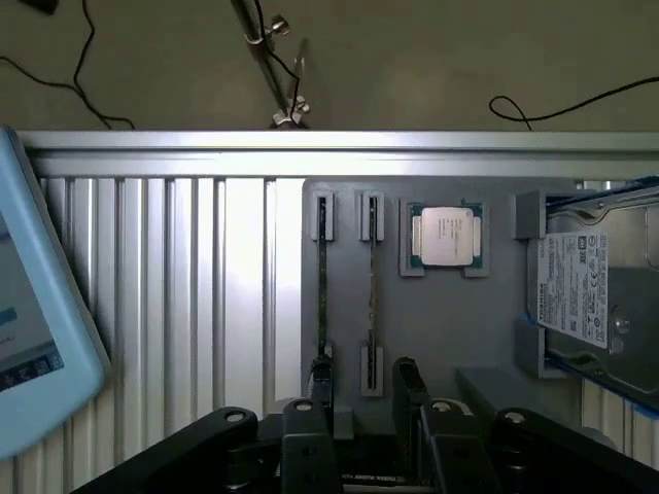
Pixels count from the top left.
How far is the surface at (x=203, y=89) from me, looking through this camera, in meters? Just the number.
1.165
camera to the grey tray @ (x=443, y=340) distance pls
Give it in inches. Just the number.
11.9
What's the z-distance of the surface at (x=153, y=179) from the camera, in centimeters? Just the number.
31.5
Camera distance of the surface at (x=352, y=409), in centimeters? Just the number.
30.2
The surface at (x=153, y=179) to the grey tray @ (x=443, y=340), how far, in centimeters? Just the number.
25.4
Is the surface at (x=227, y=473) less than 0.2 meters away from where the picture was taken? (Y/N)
Y
